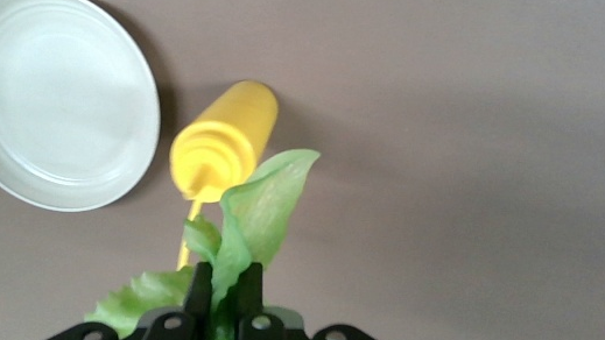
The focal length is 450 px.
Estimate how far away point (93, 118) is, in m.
0.403
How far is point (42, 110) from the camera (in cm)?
40.9
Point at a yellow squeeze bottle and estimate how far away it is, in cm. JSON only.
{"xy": [217, 150], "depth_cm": 23.9}
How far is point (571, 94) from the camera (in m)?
0.340
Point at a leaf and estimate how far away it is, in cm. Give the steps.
Pixel: (202, 234)
Edge pixels: (192, 250), (213, 225)
Size in the image = sqrt((213 - 192)^2 + (250 - 225)^2) = 33 px
Physical size ≈ 1.1 cm
Depth = focal length * physical size / size in the image = 450 * 1.1 / 33 = 15.0 cm
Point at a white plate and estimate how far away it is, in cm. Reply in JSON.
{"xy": [51, 89], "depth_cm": 40.2}
